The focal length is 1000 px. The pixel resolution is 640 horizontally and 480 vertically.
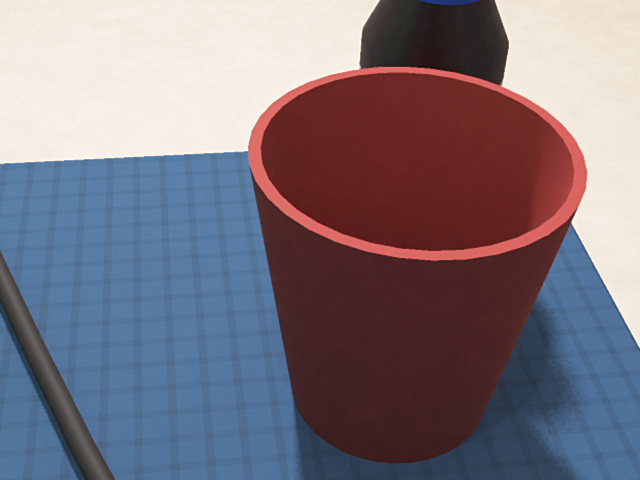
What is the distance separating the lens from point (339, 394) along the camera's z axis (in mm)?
249

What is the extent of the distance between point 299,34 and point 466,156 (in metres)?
1.995

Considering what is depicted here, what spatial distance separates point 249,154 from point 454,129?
0.065 meters

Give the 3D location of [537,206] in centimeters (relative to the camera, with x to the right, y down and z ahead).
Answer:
(5.5, -0.9, 25.4)

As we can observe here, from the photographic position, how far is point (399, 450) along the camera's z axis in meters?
0.261

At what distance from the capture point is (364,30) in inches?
11.94

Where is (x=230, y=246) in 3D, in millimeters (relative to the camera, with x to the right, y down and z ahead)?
(-30, 2, 333)

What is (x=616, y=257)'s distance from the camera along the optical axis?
1656 mm

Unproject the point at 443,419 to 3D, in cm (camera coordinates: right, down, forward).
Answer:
(3.1, 4.6, 25.4)

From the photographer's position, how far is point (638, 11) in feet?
7.779

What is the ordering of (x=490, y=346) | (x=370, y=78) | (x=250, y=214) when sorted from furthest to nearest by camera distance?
(x=250, y=214), (x=370, y=78), (x=490, y=346)

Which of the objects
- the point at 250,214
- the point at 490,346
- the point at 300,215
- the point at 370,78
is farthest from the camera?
the point at 250,214

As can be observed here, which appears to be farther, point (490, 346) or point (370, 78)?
point (370, 78)

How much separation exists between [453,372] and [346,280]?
0.041m

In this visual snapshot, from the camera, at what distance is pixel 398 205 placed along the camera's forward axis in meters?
0.285

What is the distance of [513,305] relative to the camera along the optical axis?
0.749 feet

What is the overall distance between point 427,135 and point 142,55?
1.923 metres

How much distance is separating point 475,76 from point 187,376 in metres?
0.120

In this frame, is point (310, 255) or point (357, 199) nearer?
point (310, 255)

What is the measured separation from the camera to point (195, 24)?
2.235 meters

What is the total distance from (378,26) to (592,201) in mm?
1552

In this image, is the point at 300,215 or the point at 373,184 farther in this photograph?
the point at 373,184

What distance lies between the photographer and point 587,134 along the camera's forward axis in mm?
1945
